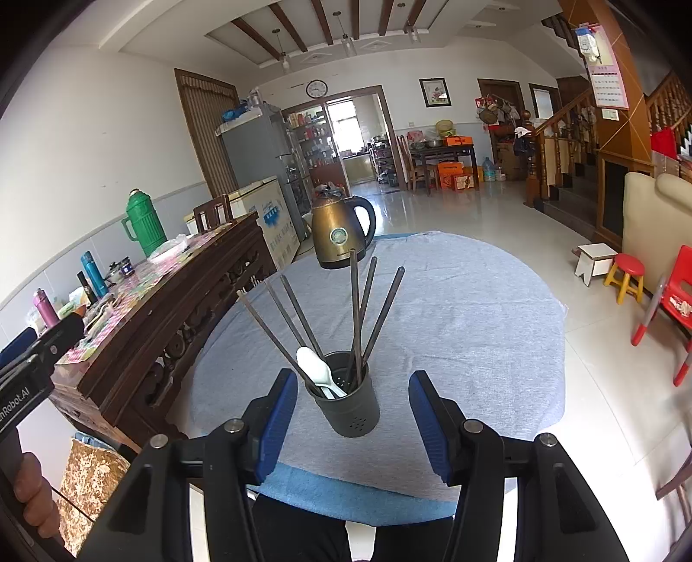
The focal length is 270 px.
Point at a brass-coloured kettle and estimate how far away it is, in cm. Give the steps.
Location: (337, 231)
Opposite edges: (343, 198), (344, 267)
Apparent span = √((344 - 343)² + (267 - 198)²) = 69 px
Real span ≈ 20.9 cm
Distance = focal length · real span / apparent span = 270 · 20.9 / 69 = 81.8 cm
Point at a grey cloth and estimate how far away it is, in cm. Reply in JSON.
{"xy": [472, 317], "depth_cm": 48.0}
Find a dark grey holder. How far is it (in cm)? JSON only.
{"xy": [354, 414], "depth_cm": 31.3}
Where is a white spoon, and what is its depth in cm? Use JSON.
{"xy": [311, 363], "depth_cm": 32.3}
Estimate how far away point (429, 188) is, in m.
3.86
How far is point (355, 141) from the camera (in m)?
4.16
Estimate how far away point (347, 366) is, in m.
0.34
